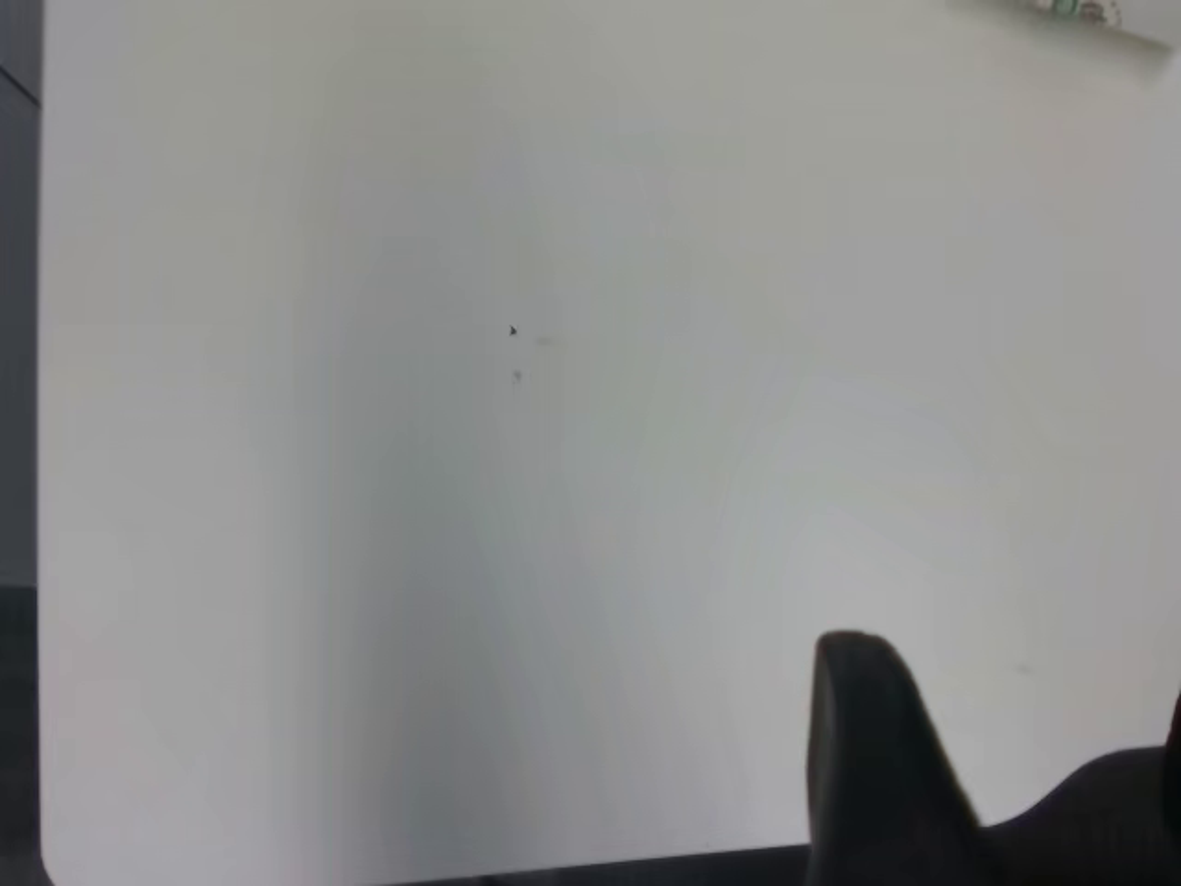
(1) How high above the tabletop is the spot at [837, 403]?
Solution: It's 0 inches up.
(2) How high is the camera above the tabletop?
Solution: The camera is at 20 inches.
